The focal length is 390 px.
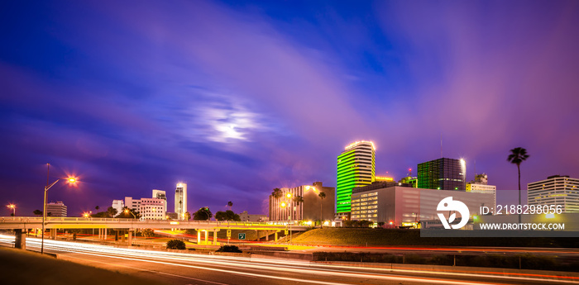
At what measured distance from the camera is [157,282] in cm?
785

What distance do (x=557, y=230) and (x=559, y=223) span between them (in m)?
1.49

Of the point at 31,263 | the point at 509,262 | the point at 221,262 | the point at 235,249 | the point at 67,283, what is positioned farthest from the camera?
the point at 235,249

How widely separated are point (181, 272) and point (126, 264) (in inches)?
304

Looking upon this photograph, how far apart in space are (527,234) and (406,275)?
63261 millimetres

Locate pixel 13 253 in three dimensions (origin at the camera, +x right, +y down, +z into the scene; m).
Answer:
(-9.11, 3.66, 12.73)

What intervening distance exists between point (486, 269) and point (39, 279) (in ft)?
84.6

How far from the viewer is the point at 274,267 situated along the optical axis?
3011cm

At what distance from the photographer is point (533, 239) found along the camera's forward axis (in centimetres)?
7200

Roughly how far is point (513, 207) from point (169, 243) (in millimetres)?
59068

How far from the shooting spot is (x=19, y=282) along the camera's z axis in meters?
8.12

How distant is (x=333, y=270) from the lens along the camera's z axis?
27812 millimetres

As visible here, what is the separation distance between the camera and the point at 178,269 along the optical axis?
91.0 feet

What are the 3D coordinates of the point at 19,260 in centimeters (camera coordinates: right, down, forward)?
(-767, 336, 1095)

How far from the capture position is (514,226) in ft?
239

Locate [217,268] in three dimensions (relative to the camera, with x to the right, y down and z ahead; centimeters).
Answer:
(-529, 936, 2852)

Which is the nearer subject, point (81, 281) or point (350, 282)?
point (81, 281)

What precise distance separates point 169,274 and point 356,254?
57.3 feet

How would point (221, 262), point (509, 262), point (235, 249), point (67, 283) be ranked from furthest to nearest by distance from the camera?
point (235, 249) > point (221, 262) > point (509, 262) > point (67, 283)

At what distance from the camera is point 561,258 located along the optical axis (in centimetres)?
3528

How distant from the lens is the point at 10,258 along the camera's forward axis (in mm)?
11414

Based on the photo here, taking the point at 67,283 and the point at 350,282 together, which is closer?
the point at 67,283

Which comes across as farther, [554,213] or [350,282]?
[554,213]
